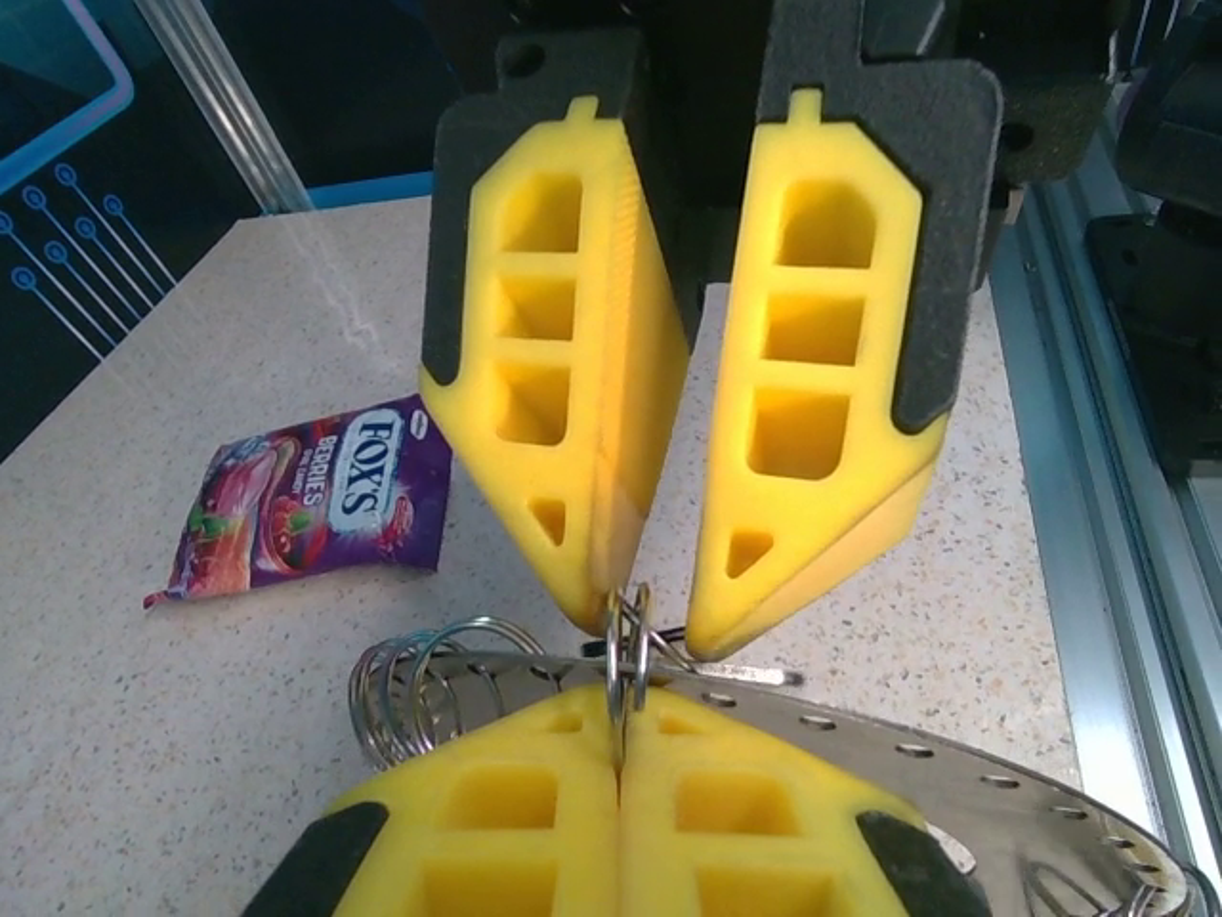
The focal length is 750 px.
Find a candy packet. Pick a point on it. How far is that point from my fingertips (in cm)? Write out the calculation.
Where the fingertips would meet: pixel (621, 730), depth ≈ 9.3 cm
Candy packet: pixel (306, 501), depth ≈ 40.7 cm
Ahead = object depth - fingertip depth = 40.7 - 9.3 = 31.4 cm
Right of the fingertips ≈ -16.8 cm
Down from the fingertips ≈ -1.0 cm
Straight-line distance = √(ahead² + right² + down²) = √(31.4² + (-16.8)² + (-1.0)²) = 35.6 cm
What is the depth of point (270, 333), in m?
0.606
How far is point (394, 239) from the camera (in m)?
0.666
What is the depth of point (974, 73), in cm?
7.8
